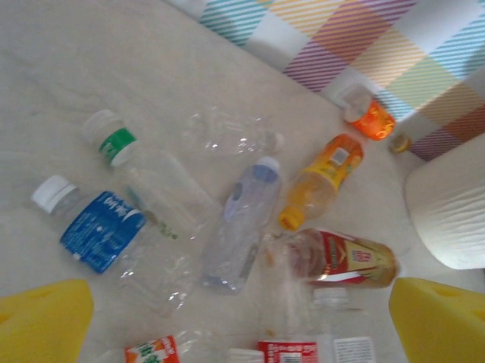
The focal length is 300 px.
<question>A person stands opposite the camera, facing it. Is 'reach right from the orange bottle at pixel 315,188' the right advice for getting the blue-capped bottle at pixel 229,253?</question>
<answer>yes</answer>
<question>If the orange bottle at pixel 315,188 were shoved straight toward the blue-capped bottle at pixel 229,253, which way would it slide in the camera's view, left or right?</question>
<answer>left</answer>
